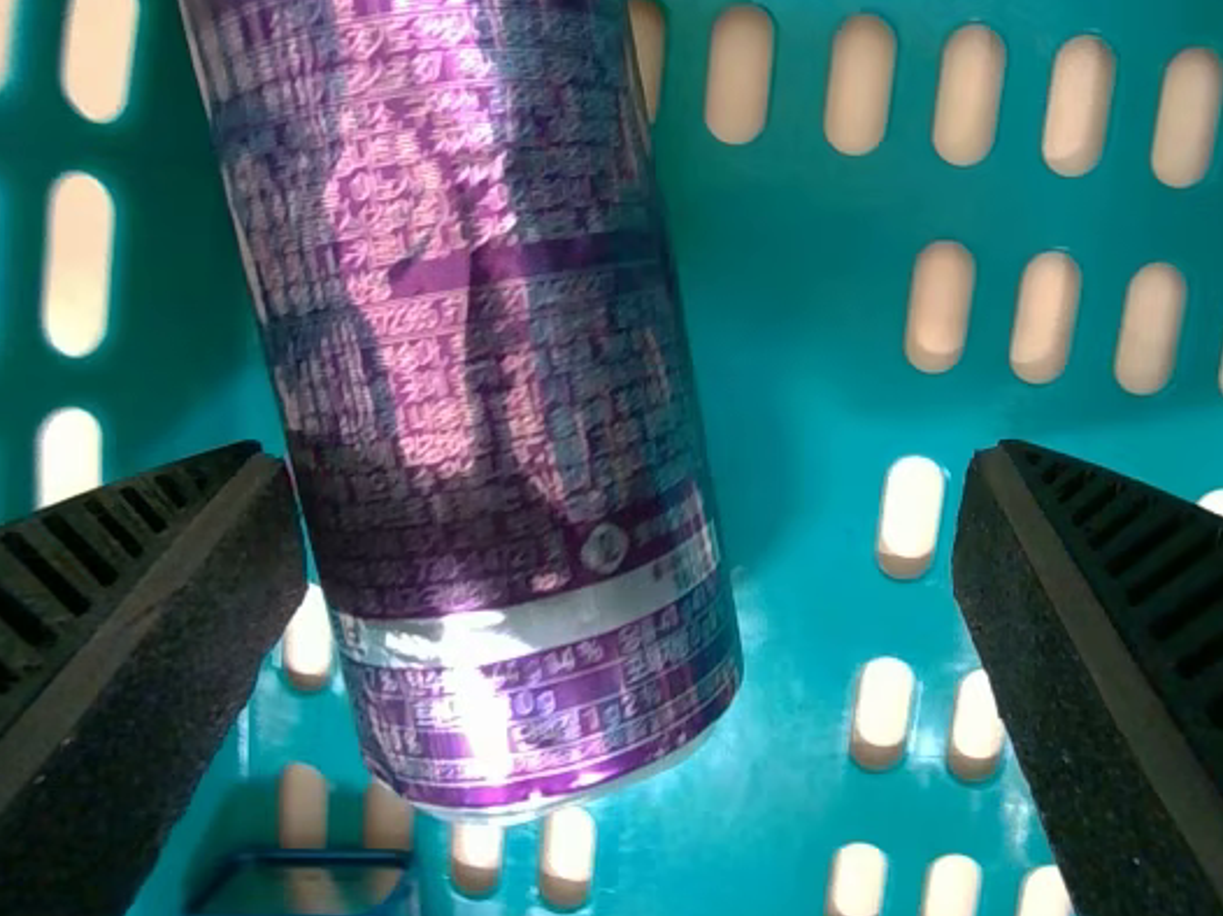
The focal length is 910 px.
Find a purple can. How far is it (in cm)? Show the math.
Pixel: (498, 359)
Edge pixels: (266, 348), (669, 255)
Apparent span = sqrt((669 - 266)^2 + (348 - 255)^2) = 414 px
Physical span ≈ 5.0 cm
Depth = focal length * physical span / apparent span = 910 * 5.0 / 414 = 11.0 cm
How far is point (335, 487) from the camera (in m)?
0.107
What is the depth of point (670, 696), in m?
0.112
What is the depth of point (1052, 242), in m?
0.152
